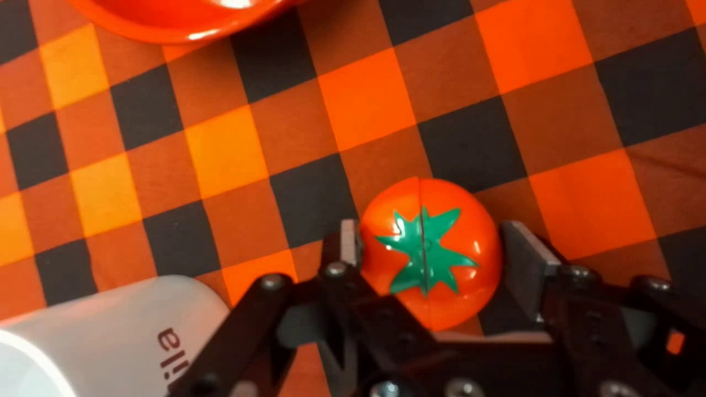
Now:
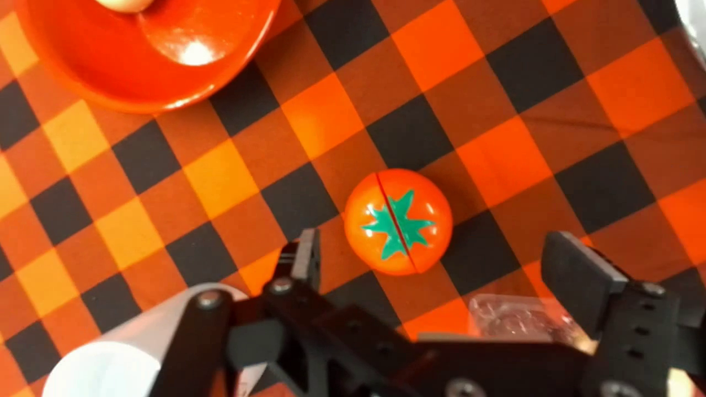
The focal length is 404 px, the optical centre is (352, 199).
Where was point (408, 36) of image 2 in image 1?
[497, 20]
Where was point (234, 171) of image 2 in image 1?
[244, 145]
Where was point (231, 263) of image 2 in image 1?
[215, 258]
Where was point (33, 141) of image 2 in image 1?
[26, 64]
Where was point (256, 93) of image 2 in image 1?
[292, 56]
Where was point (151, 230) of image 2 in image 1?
[132, 197]
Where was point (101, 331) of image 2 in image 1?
[48, 302]
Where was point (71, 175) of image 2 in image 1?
[58, 112]
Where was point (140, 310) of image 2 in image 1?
[96, 289]
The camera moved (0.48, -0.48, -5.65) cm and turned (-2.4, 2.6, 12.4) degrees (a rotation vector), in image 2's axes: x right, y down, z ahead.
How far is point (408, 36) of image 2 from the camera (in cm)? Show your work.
Match in image 1: (497, 20)
Lens distortion: small
Corrected for the turn = (497, 20) rotated by (2.4, -2.6, -12.4) degrees = (436, -23)
Shift in y = -23 - 36 = -59 px
Pixels from centre = -23 - 199 = -222 px
Depth = (focal length * move down - pixels from centre * move ahead) / shift = (404 * (-0.48) - (-222) * (-5.65)) / (-59) = (-193.92 - 1254.3) / (-59) = -1448.22 / (-59) = 24.5 cm
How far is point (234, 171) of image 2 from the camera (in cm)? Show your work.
Match in image 1: (244, 145)
Lens distortion: small
Corrected for the turn = (244, 145) rotated by (2.4, -2.6, -12.4) degrees = (212, 154)
Shift in x = 212 - 234 = -22 px
Pixels from centre = 212 - 352 = -140 px
Depth = (focal length * move right - pixels from centre * move ahead) / shift = (404 * 0.48 - (-140) * (-5.65)) / (-22) = (193.92 - 791) / (-22) = -597.08 / (-22) = 27.1 cm
